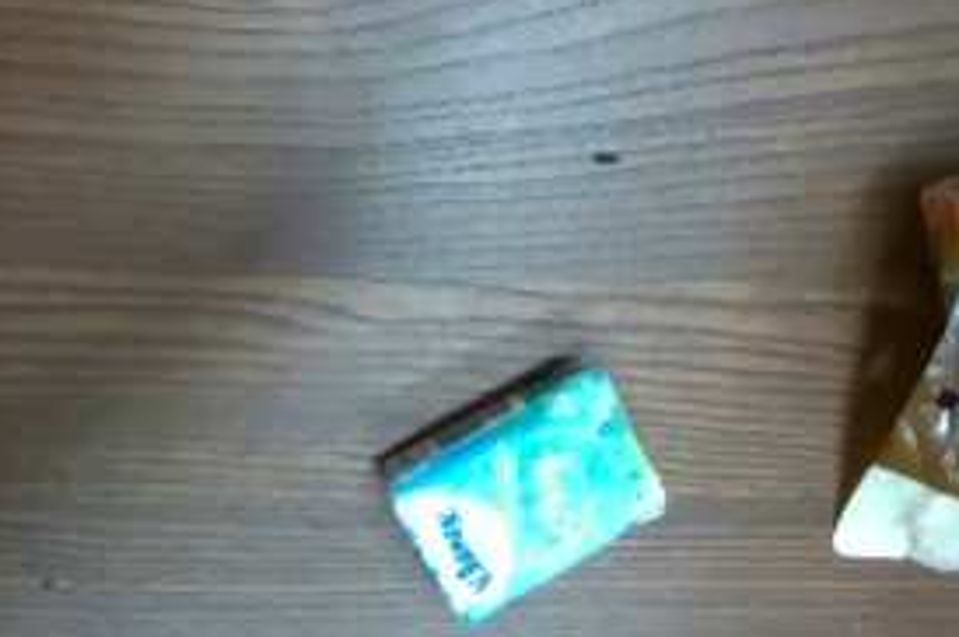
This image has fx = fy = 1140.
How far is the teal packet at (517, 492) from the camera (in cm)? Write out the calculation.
Real span ≈ 7.3 cm
Opposite edges: (418, 547), (633, 429)
Span in pixels = √((633 - 418)² + (547 - 429)²) = 245 px
Distance = focal length · real span / span in pixels = 1140 · 7.3 / 245 = 34.0 cm
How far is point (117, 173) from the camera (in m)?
0.343
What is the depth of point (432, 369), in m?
0.364
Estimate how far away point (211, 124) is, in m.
0.347
